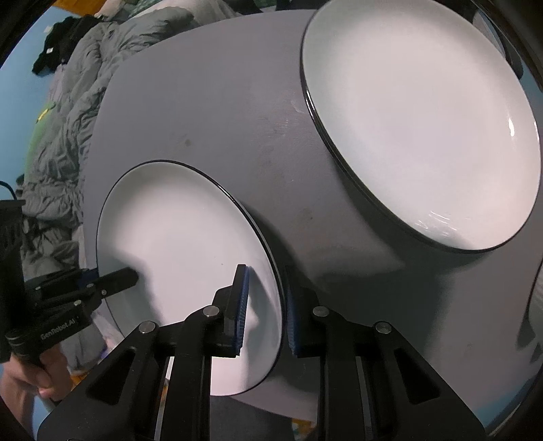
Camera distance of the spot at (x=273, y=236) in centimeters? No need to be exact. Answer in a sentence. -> From the viewpoint of this photo, the spot at (x=273, y=236) is 13 cm away.
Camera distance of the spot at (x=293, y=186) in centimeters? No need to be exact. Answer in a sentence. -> From the viewpoint of this photo, the spot at (x=293, y=186) is 12 cm away.
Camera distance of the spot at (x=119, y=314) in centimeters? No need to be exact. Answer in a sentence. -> From the viewpoint of this photo, the spot at (x=119, y=314) is 14 cm away.
